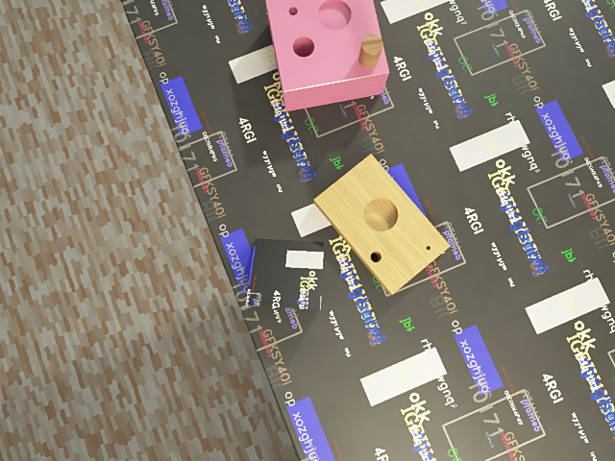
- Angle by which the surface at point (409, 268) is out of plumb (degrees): 90
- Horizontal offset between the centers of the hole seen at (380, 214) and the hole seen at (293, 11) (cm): 19.8
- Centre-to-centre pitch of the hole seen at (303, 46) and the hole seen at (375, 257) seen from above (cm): 19.7
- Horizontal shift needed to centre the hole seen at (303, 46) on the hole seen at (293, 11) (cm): 3.6
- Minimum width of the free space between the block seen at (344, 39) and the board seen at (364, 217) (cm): 6.2
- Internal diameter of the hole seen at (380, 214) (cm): 3.1
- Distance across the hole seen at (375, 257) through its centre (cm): 1.0
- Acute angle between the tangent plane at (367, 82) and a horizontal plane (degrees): 90
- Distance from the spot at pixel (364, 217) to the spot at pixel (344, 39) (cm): 16.0
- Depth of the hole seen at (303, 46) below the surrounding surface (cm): 2.8
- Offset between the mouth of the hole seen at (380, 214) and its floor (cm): 0.9
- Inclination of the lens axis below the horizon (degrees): 83
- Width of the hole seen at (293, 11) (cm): 0.8
